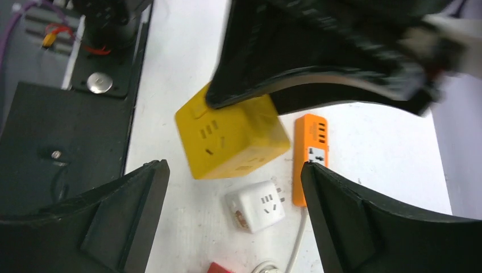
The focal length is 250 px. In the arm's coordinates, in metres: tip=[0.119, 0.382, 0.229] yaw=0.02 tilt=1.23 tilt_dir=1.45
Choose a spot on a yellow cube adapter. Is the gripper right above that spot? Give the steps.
Yellow cube adapter: at (233, 136)
Spot straight below the gripper: (220, 173)
Gap right in the picture ~ 0.000 m
Gap up in the picture ~ 0.021 m
Picture right, in the arm's axes = (cos(yaw), sin(yaw)) = (cos(0.02), sin(0.02)) = (1.000, 0.020)
Picture up, in the arm's axes = (-sin(yaw), cos(yaw)) = (-0.020, 1.000)
Move = gap right * picture right + gap up * picture up = 0.000 * (1.000, 0.020) + 0.021 * (-0.020, 1.000) = (0.000, 0.021) m
Goal = tip + move = (0.119, 0.382) + (0.000, 0.021) = (0.119, 0.403) m
Distance to move = sqrt(0.000**2 + 0.021**2) = 0.021 m
Lined up (within 0.02 m)? 0.021 >= 0.02, so no
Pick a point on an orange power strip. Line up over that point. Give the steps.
Orange power strip: at (310, 151)
Spot straight below the gripper: (220, 173)
Gap right in the picture ~ 0.209 m
Gap up in the picture ~ 0.080 m
Picture right, in the arm's axes = (cos(yaw), sin(yaw)) = (cos(0.02), sin(0.02)) = (1.000, 0.020)
Picture up, in the arm's axes = (-sin(yaw), cos(yaw)) = (-0.020, 1.000)
Move = gap right * picture right + gap up * picture up = 0.209 * (1.000, 0.020) + 0.080 * (-0.020, 1.000) = (0.207, 0.084) m
Goal = tip + move = (0.119, 0.382) + (0.207, 0.084) = (0.326, 0.466) m
Distance to move = sqrt(0.207**2 + 0.084**2) = 0.223 m
Lined up already (within 0.02 m)? 0.223 >= 0.02, so no
